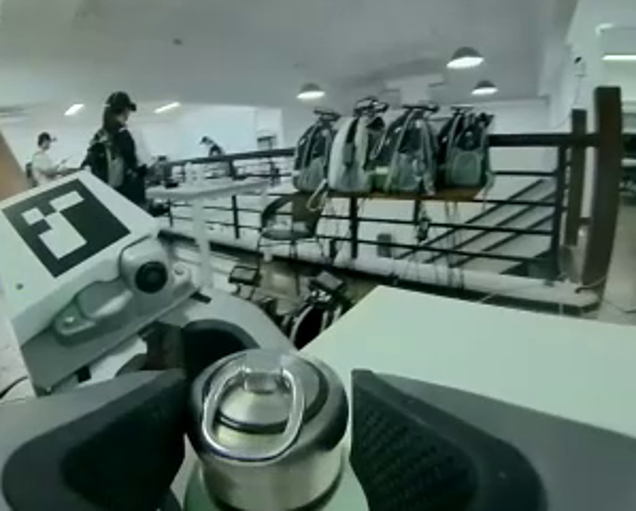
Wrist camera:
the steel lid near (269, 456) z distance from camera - 0.080m
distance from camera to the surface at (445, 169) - 1.729m
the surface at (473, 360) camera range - 0.327m
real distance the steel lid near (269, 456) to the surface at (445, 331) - 0.349m
